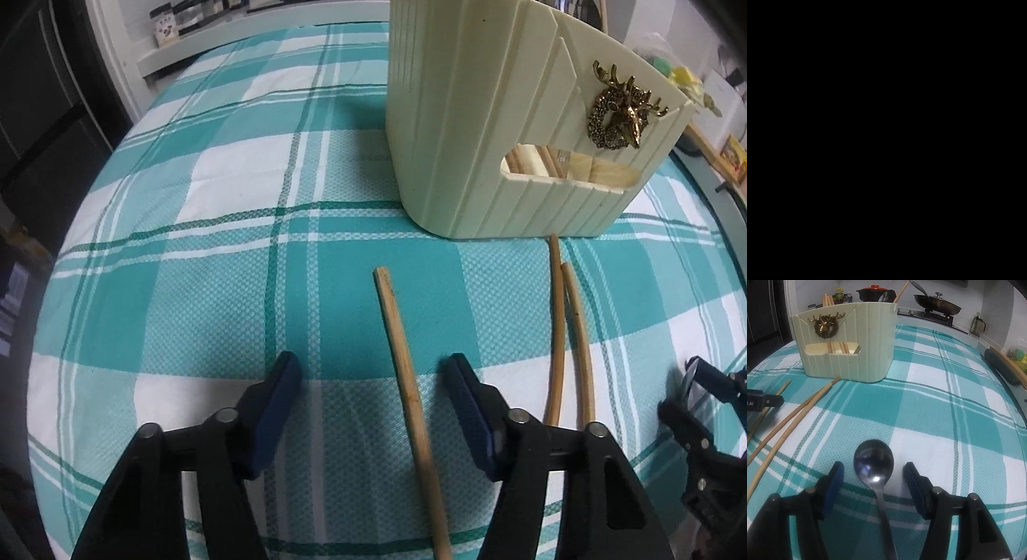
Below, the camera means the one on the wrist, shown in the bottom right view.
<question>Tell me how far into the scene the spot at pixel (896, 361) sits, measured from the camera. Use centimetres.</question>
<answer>25.9</answer>
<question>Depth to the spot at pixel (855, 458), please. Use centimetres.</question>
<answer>10.6</answer>
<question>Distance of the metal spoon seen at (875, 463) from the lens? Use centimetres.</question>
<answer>10.3</answer>
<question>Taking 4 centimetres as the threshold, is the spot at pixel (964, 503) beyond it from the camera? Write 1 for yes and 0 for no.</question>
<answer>1</answer>
